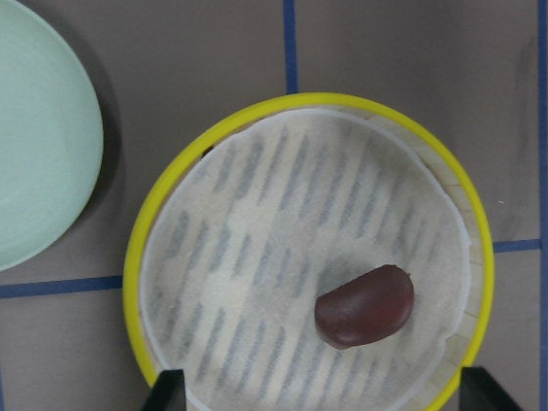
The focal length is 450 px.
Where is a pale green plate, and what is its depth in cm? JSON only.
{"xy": [36, 123], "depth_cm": 32.6}
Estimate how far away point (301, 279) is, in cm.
29.1
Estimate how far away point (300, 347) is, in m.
0.294
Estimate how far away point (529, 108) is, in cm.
41.5
